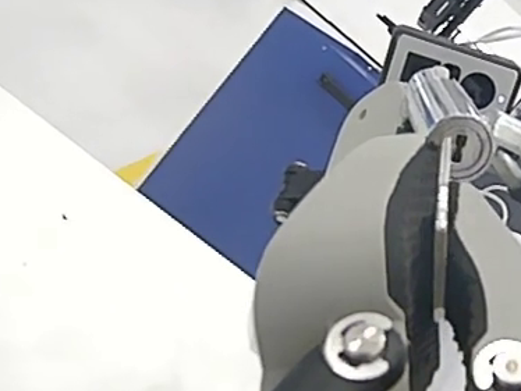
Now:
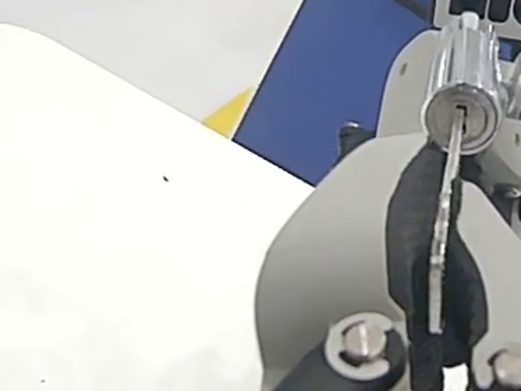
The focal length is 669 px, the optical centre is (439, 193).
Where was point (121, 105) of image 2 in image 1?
[29, 136]
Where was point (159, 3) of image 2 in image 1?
[73, 55]
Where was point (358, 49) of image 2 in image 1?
[277, 128]
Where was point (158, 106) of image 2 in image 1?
[67, 145]
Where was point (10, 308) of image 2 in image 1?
out of view
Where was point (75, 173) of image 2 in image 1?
out of view
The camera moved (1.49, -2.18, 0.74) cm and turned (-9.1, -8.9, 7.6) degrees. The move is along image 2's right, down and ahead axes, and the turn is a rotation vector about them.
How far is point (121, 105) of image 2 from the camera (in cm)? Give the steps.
In image 1: (29, 136)
Lens distortion: too large to triangulate
Estimated depth: about 64.4 cm
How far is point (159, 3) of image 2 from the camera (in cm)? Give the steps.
In image 1: (73, 55)
Lens distortion: too large to triangulate
Estimated depth: about 283.1 cm
